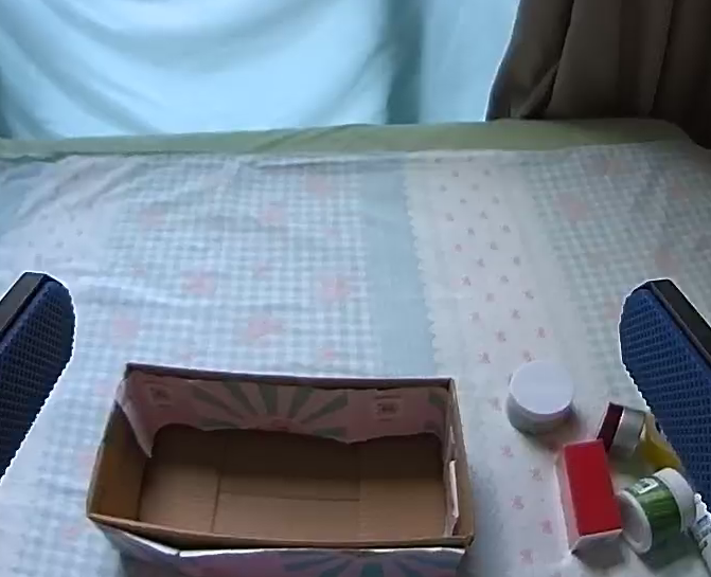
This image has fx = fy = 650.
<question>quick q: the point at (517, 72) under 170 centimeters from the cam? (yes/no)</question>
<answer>yes</answer>
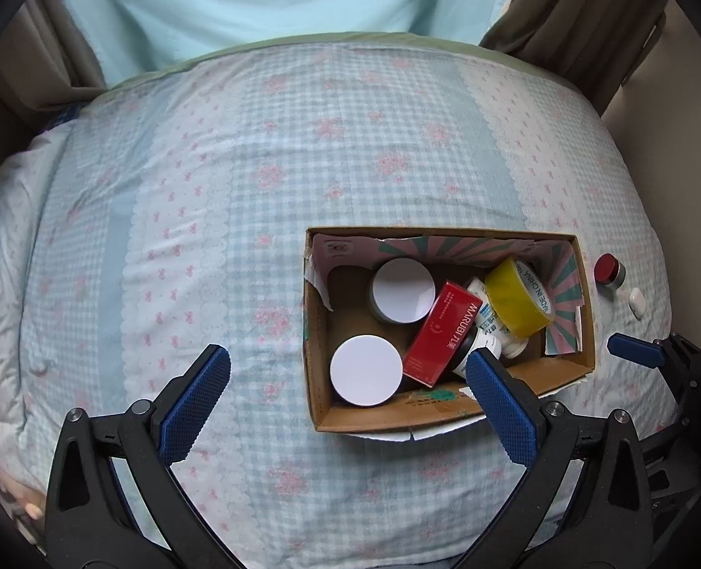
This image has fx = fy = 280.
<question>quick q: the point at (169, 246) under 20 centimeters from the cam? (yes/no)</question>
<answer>no</answer>
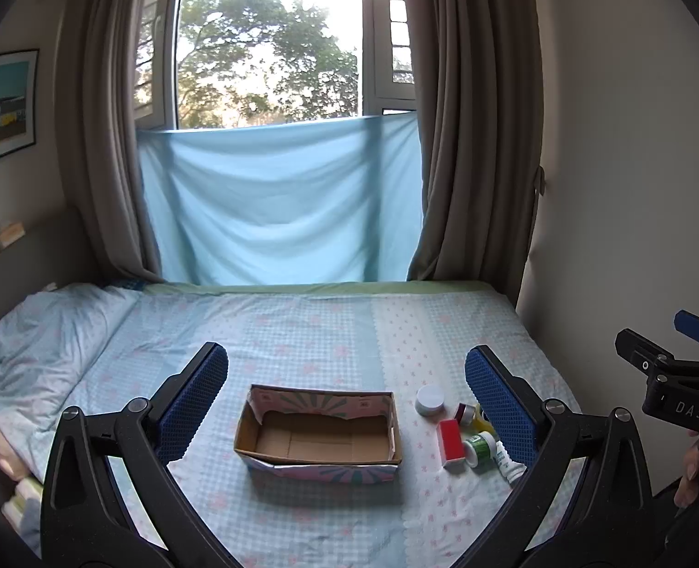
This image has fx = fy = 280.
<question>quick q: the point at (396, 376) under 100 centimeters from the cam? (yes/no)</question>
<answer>yes</answer>
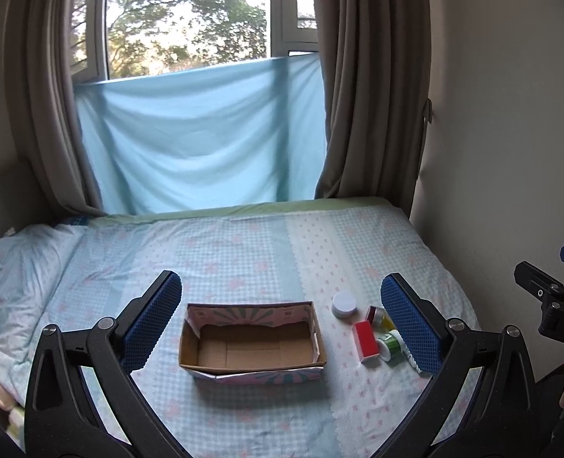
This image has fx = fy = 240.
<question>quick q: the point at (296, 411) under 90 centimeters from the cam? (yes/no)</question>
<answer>yes</answer>
